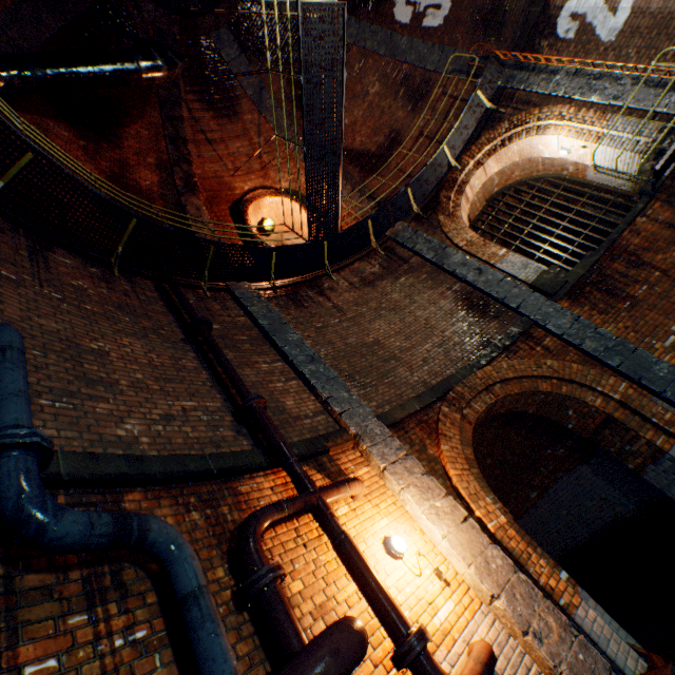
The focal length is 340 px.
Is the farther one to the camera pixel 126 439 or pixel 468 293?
pixel 468 293

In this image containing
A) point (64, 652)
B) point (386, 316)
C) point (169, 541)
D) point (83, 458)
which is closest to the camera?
point (64, 652)

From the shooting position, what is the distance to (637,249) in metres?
7.74

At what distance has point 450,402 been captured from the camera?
666 cm

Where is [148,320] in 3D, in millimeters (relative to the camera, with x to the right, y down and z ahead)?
(-3155, -290, 5625)

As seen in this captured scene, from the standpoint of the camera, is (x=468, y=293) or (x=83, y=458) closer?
(x=83, y=458)

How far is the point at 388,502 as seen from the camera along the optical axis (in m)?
4.73

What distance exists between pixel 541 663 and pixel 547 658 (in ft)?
0.37

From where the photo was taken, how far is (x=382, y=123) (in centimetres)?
1212

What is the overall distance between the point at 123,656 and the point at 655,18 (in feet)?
44.3

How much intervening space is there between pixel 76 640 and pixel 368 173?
1303cm

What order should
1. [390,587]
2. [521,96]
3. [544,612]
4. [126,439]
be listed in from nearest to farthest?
[126,439] < [390,587] < [544,612] < [521,96]

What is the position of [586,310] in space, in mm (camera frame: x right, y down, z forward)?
(5739, -619, 7766)

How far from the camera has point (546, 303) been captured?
796 cm

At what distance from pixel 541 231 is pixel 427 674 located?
19274 millimetres

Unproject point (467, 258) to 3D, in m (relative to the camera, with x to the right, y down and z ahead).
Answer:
(3.60, -2.17, 9.34)

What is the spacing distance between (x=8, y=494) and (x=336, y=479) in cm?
358

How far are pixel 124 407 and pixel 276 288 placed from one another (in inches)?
233

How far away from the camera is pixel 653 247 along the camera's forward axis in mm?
7590

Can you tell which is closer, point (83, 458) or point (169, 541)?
point (169, 541)

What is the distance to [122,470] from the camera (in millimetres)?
2859

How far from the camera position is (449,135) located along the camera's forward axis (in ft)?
32.9

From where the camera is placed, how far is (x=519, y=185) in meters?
12.4
